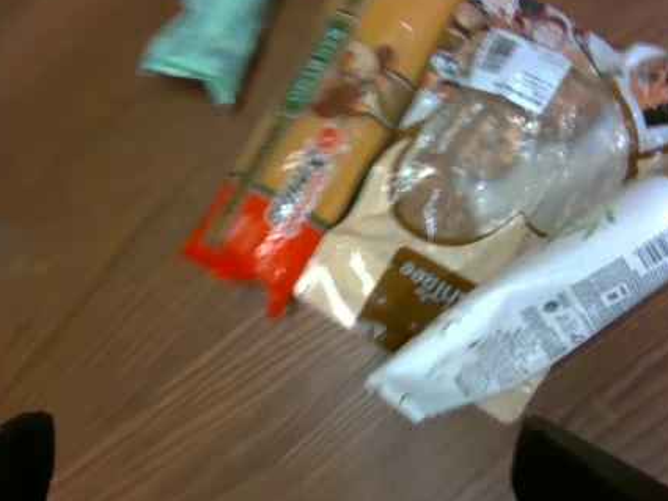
i need the depth for the point at (228,66)
Give it in cm. Round it. Digits only.

37

Tell me how far into the scene the point at (475,176) sits, measured from the camera. Give it in cm. Round it. Digits only.

32

Let me know the depth of the point at (418,102). Give it in cm. Round it. Digits only.

34

Estimate the true distance between the point at (475,176) and the point at (418,102). Give it in cm. Round it. Digits only.

6

How far away does the point at (653,445) sit from the point where this was shot, in cm? Round it. Digits only.

30

Give me the depth of the point at (5,383). Give it in cm. Round it. Digits only.

40

Camera distance of the point at (260,142), in cm? Round it. Digits only.

35

What's the distance from my viewpoint to the point at (118,495), in cm? Round it. Digits only.

37

